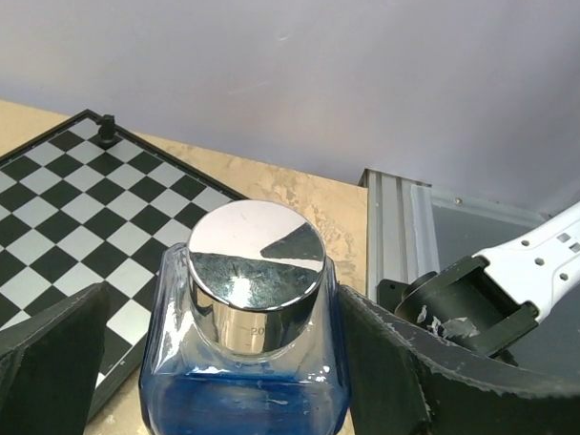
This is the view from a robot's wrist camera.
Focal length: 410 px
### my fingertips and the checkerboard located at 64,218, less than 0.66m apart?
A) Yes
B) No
A

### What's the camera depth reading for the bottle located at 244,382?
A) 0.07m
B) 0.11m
B

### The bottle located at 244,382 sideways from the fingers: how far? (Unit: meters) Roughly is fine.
Right 0.01m

